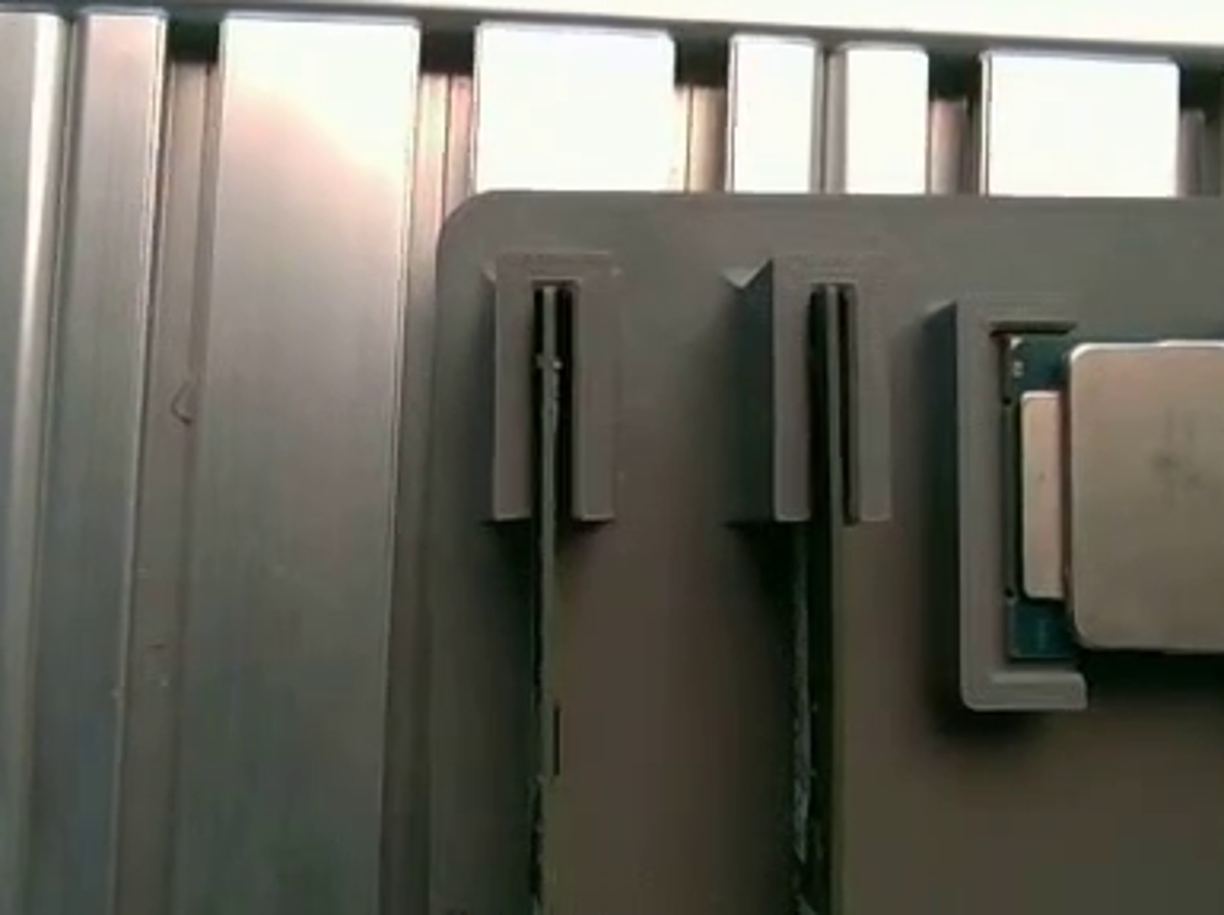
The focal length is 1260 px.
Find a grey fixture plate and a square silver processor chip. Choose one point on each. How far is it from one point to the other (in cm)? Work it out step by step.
Grey fixture plate: at (1200, 910), depth ≈ 18.2 cm
Square silver processor chip: at (1200, 443), depth ≈ 17.1 cm
Offset across the image ≈ 6.9 cm
Depth offset = 18.2 − 17.1 = 1.1 cm
Straight-line distance = √(offset across the image² + depth offset²) = √(6.9² + 1.1²) = 7.0 cm
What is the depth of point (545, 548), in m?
0.16
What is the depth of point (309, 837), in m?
0.19
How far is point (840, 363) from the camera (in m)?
0.16
